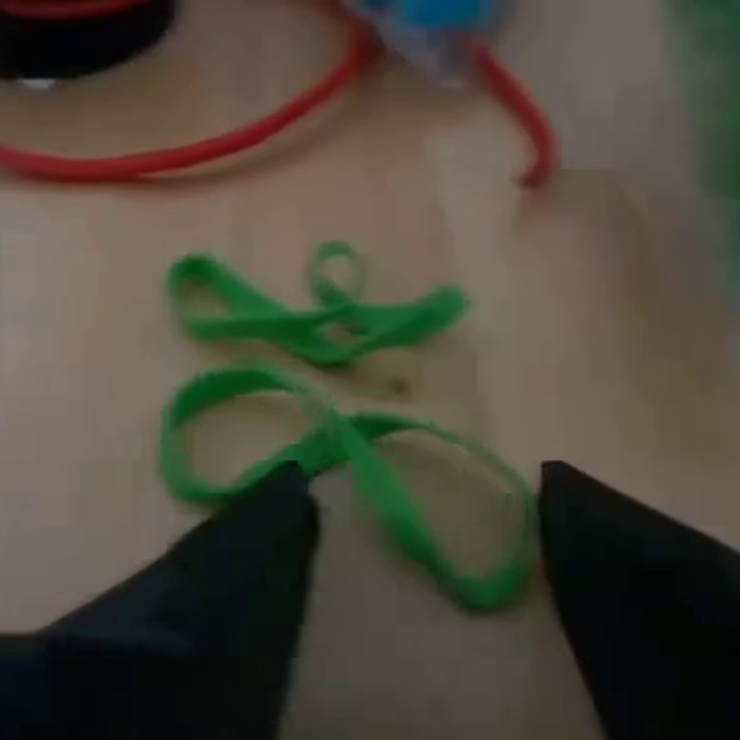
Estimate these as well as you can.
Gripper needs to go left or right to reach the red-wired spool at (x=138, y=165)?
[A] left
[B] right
A
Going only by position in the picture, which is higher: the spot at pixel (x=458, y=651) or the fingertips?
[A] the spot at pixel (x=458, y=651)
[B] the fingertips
B
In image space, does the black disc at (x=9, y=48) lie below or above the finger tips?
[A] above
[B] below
A
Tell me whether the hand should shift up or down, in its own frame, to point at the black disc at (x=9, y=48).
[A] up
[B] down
A
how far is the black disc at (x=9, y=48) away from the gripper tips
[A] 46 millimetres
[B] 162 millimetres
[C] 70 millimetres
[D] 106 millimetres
B
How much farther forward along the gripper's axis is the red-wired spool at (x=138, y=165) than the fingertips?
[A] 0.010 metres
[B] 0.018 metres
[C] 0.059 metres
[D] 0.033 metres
C
